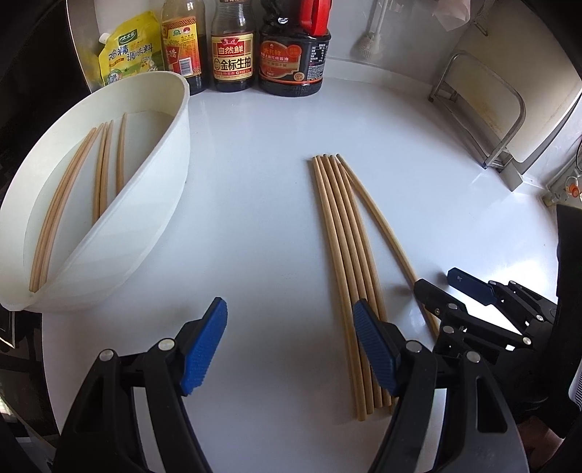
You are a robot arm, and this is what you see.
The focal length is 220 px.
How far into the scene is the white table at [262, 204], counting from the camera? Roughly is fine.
19 cm
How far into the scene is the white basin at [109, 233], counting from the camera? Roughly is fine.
9 cm
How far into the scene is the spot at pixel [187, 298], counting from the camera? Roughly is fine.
15 cm
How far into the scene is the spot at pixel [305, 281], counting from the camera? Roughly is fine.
17 cm
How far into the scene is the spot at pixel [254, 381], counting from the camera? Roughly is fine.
13 cm
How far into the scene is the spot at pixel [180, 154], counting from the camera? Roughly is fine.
14 cm
